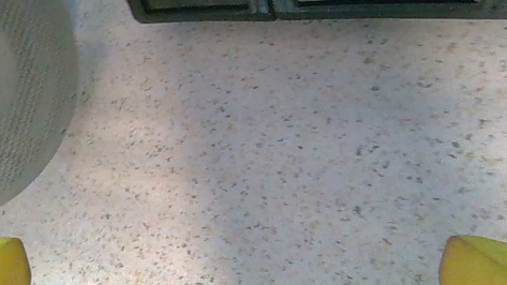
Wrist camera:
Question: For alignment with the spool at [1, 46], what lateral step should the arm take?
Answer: left: 13.8 cm

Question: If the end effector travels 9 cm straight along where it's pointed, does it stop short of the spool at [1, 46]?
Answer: yes

